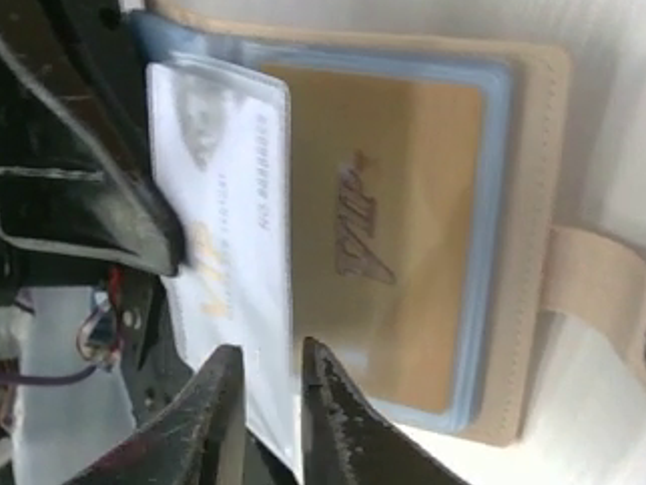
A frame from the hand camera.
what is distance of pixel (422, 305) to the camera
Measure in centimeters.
18.5 cm
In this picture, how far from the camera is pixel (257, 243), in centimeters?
17.0 cm
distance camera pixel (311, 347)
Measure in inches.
5.5 in
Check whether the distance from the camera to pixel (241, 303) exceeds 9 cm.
yes
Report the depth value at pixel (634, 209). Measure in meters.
0.173 m
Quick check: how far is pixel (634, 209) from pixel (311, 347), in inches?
3.2 in
